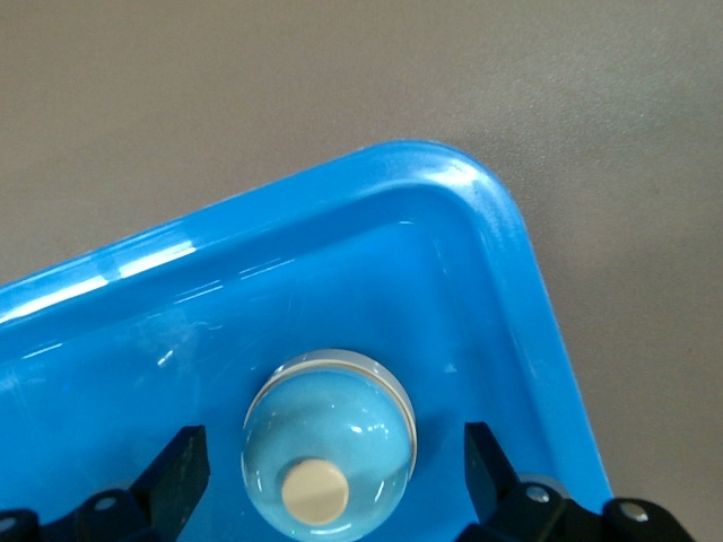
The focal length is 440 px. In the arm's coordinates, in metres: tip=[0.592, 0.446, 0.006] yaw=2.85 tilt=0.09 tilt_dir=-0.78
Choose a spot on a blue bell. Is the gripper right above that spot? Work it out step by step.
Blue bell: pixel (331, 439)
Spot straight below the gripper: (335, 431)
Error right in the image ≈ 0.003 m
Error up in the image ≈ 0.010 m
Image right, in the arm's axes = (cos(yaw), sin(yaw)) = (cos(2.85), sin(2.85)) = (-0.958, 0.287)
Image up, in the arm's axes = (-sin(yaw), cos(yaw)) = (-0.287, -0.958)
Move = error right * image right + error up * image up = 0.003 * (-0.958, 0.287) + 0.010 * (-0.287, -0.958) = (-0.006, -0.009) m
Goal = tip + move = (0.592, 0.446) + (-0.006, -0.009) = (0.586, 0.437) m
Distance to move = sqrt((-0.006)^2 + (-0.009)^2) = 0.011 m
Lined up (within 0.02 m)? 0.011 < 0.02, so yes
